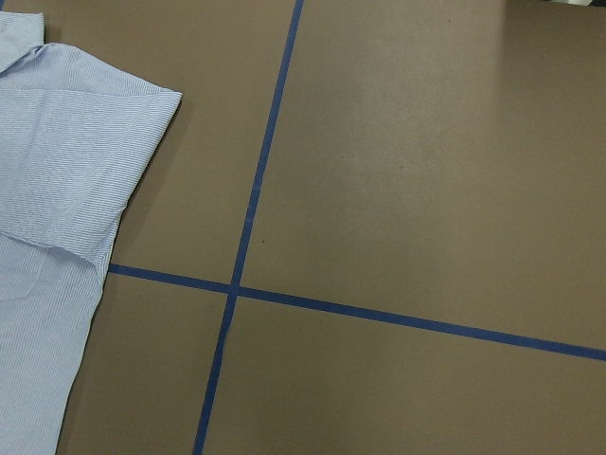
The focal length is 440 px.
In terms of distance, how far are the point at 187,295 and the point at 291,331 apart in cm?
11.9

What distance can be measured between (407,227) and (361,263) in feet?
0.212

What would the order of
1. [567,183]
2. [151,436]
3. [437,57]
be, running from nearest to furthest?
[151,436], [567,183], [437,57]

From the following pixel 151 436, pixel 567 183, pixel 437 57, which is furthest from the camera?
pixel 437 57

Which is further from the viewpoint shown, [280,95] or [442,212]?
[280,95]

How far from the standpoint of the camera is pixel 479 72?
1.674ft

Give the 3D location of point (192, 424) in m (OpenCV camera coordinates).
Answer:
(-0.112, 0.199, 0.440)

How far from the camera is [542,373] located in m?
0.428

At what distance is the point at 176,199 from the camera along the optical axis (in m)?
0.499

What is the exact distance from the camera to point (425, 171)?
0.486 metres

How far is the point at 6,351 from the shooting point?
466 mm

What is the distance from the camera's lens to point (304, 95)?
0.519 metres

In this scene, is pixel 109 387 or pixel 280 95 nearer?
pixel 109 387

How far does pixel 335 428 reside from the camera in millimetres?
429

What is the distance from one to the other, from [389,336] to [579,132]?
31.0cm

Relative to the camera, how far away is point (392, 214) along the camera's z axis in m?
0.477

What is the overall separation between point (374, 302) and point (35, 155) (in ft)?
1.422

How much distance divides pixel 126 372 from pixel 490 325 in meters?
0.378

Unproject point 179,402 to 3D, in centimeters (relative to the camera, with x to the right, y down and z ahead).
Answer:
(-12.7, 17.9, 44.6)

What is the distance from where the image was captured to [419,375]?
1.429ft

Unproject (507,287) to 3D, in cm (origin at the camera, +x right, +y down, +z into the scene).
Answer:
(21.0, 6.3, 45.0)

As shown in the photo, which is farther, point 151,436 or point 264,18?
point 264,18

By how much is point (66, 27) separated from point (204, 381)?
0.482 metres
